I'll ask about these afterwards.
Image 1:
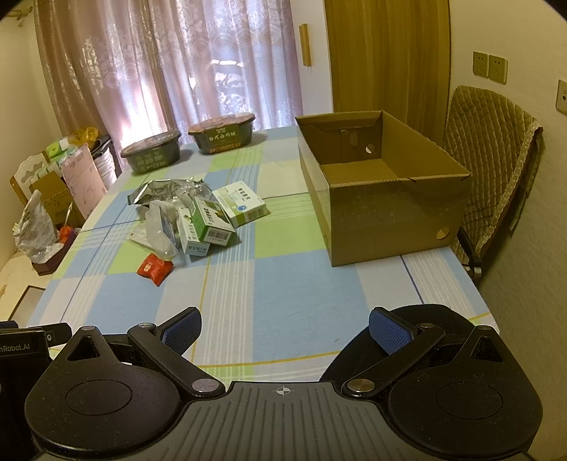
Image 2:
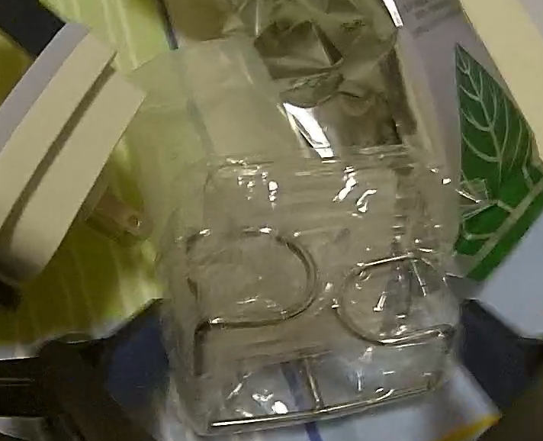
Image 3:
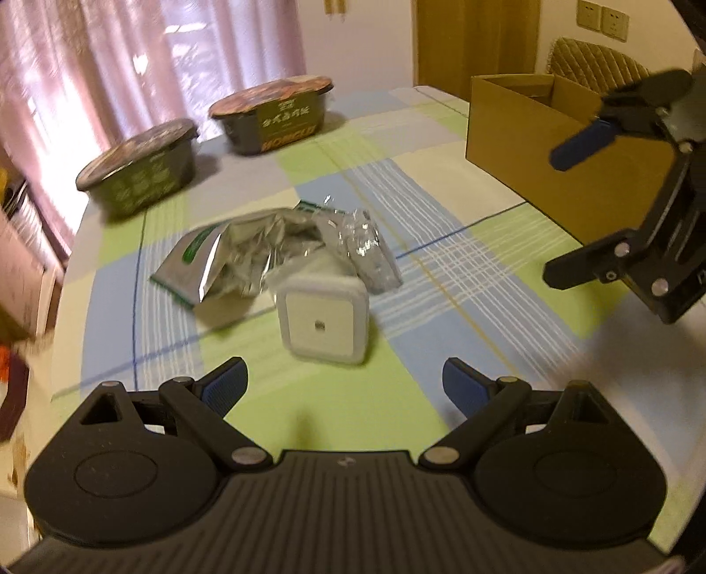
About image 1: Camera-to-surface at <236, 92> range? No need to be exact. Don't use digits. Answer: one hundred fifty centimetres
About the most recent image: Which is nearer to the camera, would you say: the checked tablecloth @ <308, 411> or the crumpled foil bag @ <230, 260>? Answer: the checked tablecloth
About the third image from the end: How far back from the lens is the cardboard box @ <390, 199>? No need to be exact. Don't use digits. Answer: thirty centimetres
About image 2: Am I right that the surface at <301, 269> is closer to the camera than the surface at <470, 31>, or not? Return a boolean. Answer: true
